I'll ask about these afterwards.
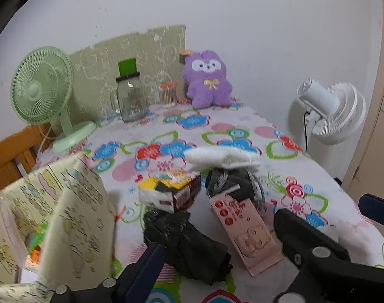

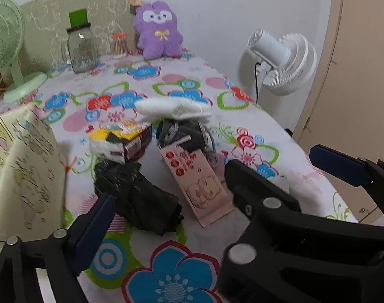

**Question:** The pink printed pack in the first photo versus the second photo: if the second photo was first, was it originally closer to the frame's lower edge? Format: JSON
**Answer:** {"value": "no"}

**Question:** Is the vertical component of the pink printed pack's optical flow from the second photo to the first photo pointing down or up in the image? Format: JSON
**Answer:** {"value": "down"}

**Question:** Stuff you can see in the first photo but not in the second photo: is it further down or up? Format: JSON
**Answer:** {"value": "up"}

